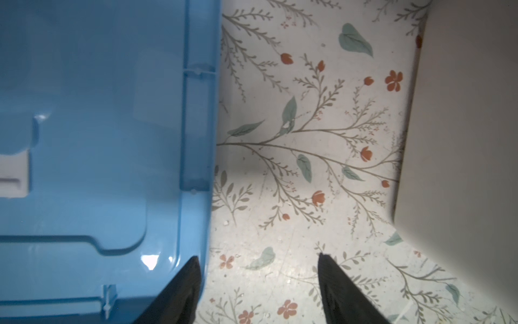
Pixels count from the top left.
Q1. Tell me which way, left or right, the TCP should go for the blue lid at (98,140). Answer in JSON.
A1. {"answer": "left"}

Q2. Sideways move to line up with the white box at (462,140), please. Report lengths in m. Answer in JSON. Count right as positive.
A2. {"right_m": 0.125}

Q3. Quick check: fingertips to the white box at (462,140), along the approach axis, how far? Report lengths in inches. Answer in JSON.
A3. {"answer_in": 1.6}

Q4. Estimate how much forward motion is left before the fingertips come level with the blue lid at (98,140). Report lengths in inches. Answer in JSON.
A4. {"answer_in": 2.0}

